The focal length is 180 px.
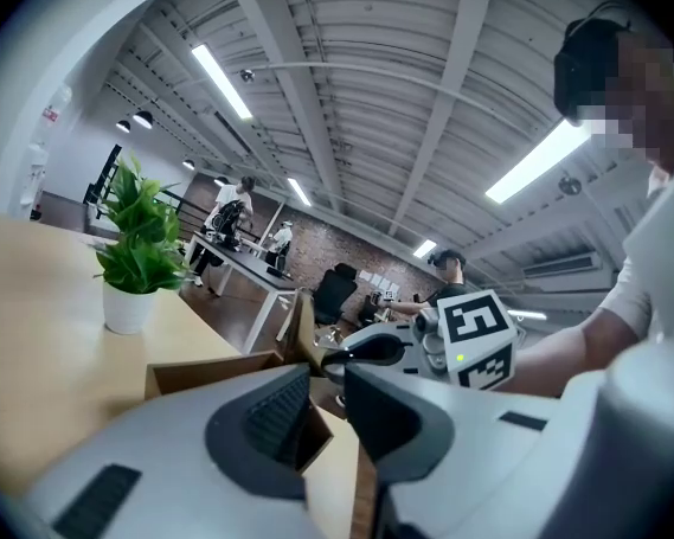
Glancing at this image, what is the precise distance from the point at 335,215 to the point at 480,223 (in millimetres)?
3360

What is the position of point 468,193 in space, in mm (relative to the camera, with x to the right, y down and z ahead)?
(1863, -1086, 2130)

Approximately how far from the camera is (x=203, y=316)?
153.4 centimetres

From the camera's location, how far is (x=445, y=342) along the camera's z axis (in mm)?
140

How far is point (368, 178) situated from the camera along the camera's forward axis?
3.17 m

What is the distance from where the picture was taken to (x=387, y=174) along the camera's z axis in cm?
279.6

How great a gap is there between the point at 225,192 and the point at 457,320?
2.61 m

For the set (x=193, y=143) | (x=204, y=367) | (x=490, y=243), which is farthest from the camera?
(x=193, y=143)

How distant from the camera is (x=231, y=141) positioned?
3.19 m

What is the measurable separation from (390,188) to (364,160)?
0.75 m

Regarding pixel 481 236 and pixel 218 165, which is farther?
pixel 218 165

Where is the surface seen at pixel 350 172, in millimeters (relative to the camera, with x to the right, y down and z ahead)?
(263, -1910, 3282)

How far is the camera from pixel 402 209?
3.09 meters

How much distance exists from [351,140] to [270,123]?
5.365ft

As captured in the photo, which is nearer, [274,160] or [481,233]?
[481,233]

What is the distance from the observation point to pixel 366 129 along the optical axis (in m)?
2.06

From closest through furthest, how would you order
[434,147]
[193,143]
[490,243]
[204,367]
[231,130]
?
1. [204,367]
2. [434,147]
3. [490,243]
4. [231,130]
5. [193,143]

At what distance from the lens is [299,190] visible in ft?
12.35

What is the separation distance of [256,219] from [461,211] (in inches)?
196.25

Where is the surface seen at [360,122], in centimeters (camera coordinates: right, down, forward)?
(32.1, -192.4, 197.2)

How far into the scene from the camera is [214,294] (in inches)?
85.35

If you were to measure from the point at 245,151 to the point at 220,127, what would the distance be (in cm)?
84.2

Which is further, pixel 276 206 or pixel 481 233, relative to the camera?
pixel 276 206
